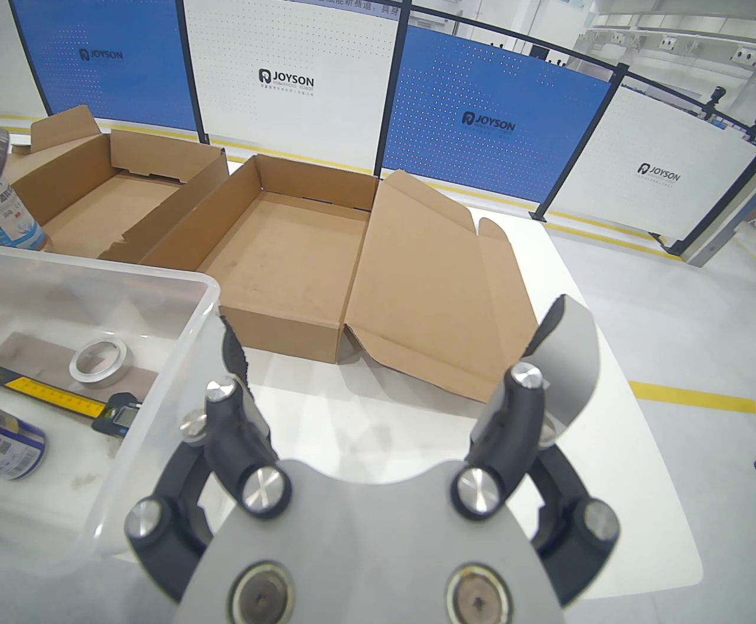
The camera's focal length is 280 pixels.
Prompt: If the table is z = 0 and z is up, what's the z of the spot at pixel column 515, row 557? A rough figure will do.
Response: Measured up from the table, the spot at pixel column 515, row 557 is at 217 mm.

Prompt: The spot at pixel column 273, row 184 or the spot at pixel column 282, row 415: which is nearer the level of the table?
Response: Of the spot at pixel column 273, row 184 and the spot at pixel column 282, row 415, the spot at pixel column 282, row 415 is lower.

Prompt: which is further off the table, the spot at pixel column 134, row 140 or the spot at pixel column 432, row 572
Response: Of the spot at pixel column 134, row 140 and the spot at pixel column 432, row 572, the spot at pixel column 432, row 572 is higher.

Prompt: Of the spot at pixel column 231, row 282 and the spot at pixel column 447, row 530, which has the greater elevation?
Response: Of the spot at pixel column 231, row 282 and the spot at pixel column 447, row 530, the spot at pixel column 447, row 530 is higher.

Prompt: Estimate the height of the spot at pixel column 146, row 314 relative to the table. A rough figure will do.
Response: The spot at pixel column 146, row 314 is 42 mm above the table.

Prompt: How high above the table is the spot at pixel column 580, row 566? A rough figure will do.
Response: Relative to the table, the height of the spot at pixel column 580, row 566 is 211 mm.

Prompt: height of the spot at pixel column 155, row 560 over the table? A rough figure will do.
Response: Measured up from the table, the spot at pixel column 155, row 560 is at 197 mm.

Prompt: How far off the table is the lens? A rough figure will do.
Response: The lens's height over the table is 280 mm.

